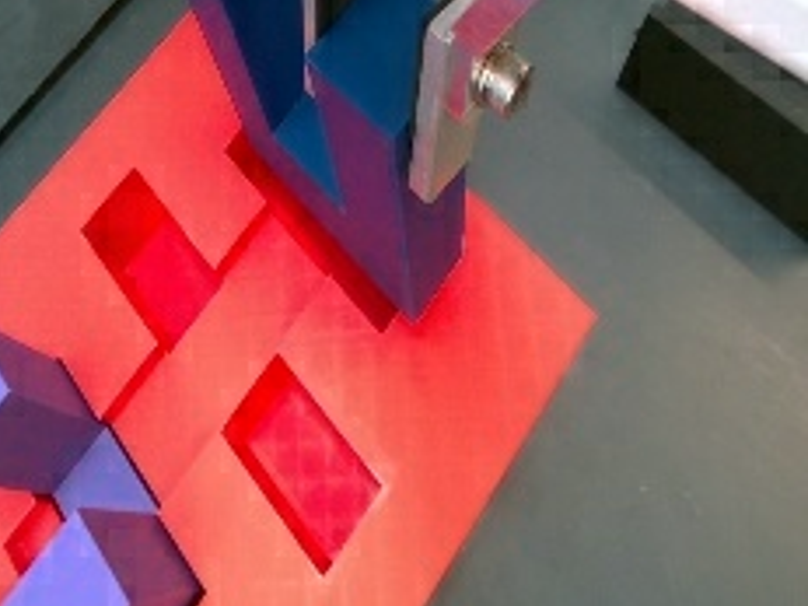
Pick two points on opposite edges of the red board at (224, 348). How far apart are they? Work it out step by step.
Physical size ≈ 23.1 cm
Opposite edges: (38, 185), (455, 549)
Size in pixels = √((455 − 38)² + (549 − 185)²) = 554 px
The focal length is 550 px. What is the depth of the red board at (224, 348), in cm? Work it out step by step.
Distance = focal length × physical size / size in pixels = 550 × 23.1 / 554 = 22.9 cm
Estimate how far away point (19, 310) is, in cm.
25.3
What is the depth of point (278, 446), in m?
0.265
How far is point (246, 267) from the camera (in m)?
0.259
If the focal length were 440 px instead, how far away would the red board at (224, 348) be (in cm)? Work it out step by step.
Distance = focal length × physical size / size in pixels = 440 × 23.1 / 554 = 18.3 cm
